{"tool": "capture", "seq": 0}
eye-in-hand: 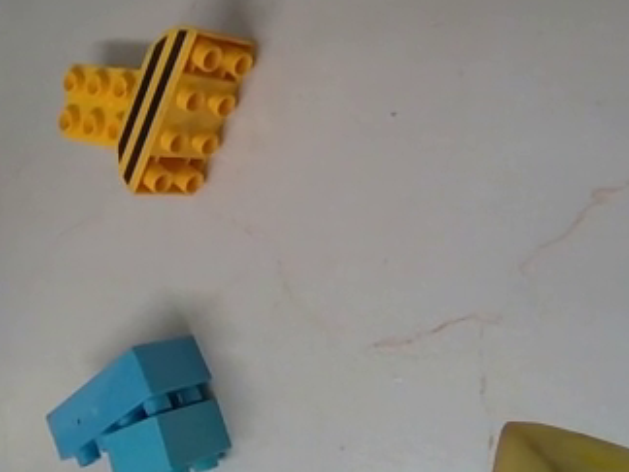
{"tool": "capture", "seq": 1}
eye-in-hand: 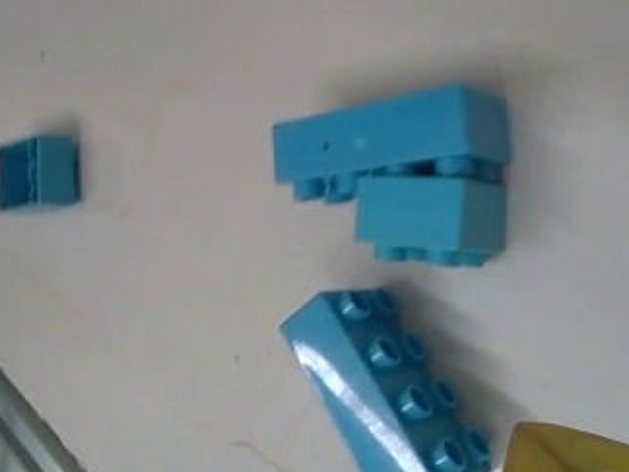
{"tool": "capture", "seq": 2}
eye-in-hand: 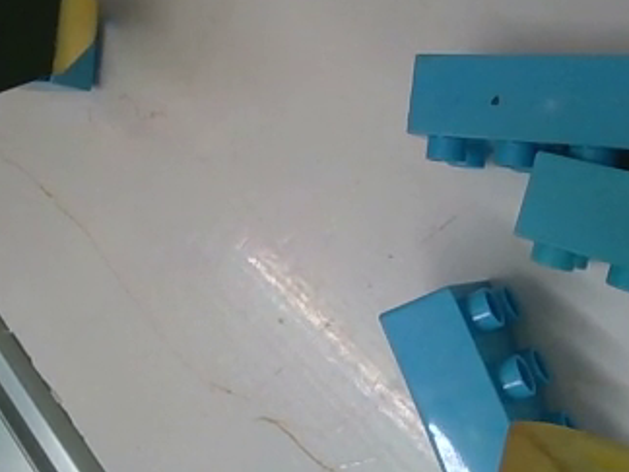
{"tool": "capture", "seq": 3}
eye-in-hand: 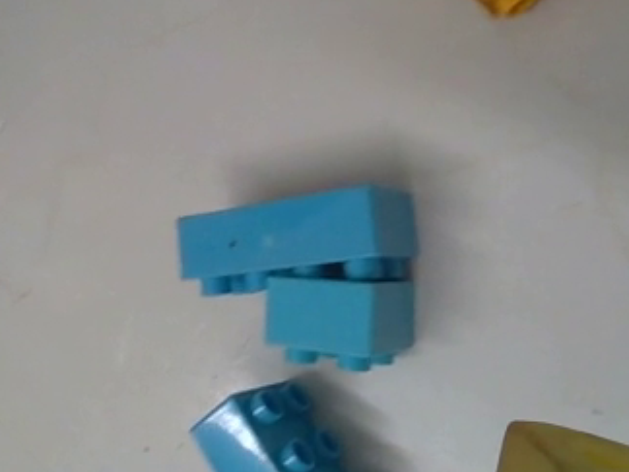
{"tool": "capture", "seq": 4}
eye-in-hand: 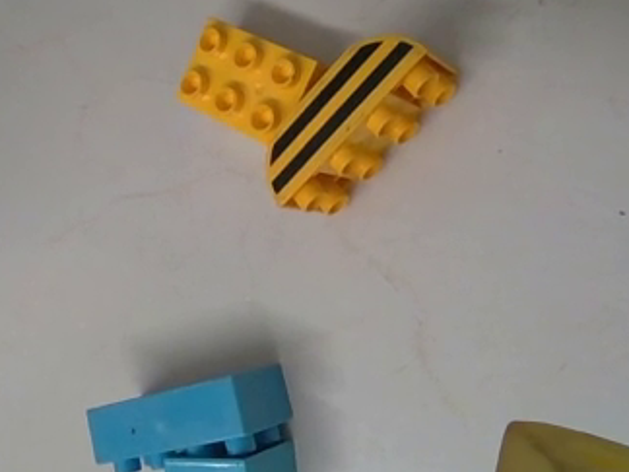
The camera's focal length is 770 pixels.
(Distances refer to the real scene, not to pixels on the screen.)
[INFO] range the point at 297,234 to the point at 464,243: 6 cm
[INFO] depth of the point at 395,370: 25 cm
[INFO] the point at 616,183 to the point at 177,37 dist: 17 cm
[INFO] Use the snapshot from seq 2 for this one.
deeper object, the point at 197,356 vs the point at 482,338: the point at 197,356
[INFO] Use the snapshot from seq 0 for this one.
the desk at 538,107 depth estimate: 22 cm
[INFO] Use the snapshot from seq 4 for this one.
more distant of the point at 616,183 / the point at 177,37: the point at 177,37
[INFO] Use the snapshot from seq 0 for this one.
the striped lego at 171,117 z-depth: 26 cm
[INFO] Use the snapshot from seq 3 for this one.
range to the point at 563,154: 21 cm
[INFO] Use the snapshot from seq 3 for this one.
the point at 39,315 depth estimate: 30 cm
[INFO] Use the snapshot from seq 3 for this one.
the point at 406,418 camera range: 23 cm
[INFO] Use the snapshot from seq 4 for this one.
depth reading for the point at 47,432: 31 cm
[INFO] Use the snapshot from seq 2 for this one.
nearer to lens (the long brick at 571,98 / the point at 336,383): the long brick at 571,98
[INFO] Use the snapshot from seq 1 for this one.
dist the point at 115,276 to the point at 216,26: 11 cm
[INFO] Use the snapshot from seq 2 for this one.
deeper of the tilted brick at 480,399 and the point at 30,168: the point at 30,168
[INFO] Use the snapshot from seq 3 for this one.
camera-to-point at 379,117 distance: 23 cm
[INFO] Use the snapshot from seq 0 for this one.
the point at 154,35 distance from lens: 30 cm
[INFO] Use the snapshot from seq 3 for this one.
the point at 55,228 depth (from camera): 30 cm
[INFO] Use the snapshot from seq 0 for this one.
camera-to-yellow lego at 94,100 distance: 30 cm
